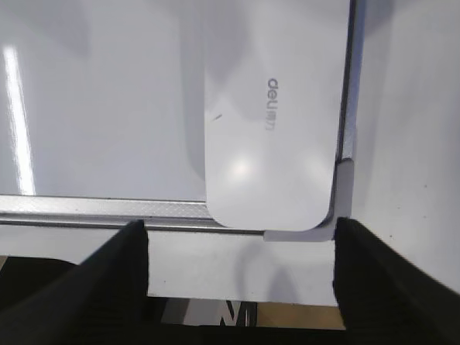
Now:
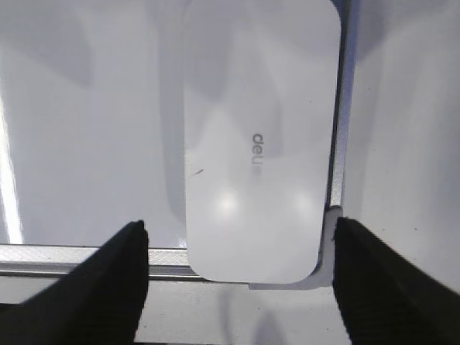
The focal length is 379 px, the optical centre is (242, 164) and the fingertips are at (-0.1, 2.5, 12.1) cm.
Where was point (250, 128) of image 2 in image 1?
[265, 75]
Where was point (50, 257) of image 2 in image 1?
[77, 208]
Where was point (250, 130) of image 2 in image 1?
[266, 76]
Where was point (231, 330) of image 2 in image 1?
[246, 286]
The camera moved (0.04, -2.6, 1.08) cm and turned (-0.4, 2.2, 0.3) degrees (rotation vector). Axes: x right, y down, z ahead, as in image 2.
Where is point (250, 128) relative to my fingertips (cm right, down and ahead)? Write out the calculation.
In image 1: (265, 75)
Lens distortion: small
Without the rotation = (265, 75) rotated by (0.4, -2.2, -0.3) degrees = (250, 72)
Disparity in y = 72 - 128 = -56 px
Pixels from centre = 72 - 164 = -92 px
Depth = (focal length * move down - pixels from centre * move ahead) / disparity = (379 * (-2.6) - (-92) * 1.08) / (-56) = (-985.4 - (-99.36)) / (-56) = -886.04 / (-56) = 15.8 cm
Right of the camera = (x - centre x) * depth / focal length = (250 - 242) * 15.8 / 379 = 0.3 cm
Down from the camera = (y - centre y) * depth / focal length = (128 - 164) * 15.8 / 379 = -1.5 cm
Offset = (right, down, depth) - fingertips = (0.3, -1.5, 15.8) - (-0.1, 2.5, 12.1) = (0.4, -4.0, 3.7) cm
Between the fingers? no
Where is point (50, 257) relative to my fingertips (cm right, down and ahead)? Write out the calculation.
In image 1: (77, 208)
Lens distortion: small
Without the rotation = (77, 208) rotated by (0.4, -2.2, -0.3) degrees = (60, 207)
Disparity in y = 207 - 257 = -50 px
Pixels from centre = 207 - 164 = 43 px
Depth = (focal length * move down - pixels from centre * move ahead) / disparity = (379 * (-2.6) - 43 * 1.08) / (-50) = (-985.4 - 46.44) / (-50) = -1031.84 / (-50) = 20.6 cm
Right of the camera = (x - centre x) * depth / focal length = (50 - 242) * 20.6 / 379 = -10.4 cm
Down from the camera = (y - centre y) * depth / focal length = (257 - 164) * 20.6 / 379 = 5.1 cm
Offset = (right, down, depth) - fingertips = (-10.4, 5.1, 20.6) - (-0.1, 2.5, 12.1) = (-10.3, 2.6, 8.5) cm
Between the fingers? no
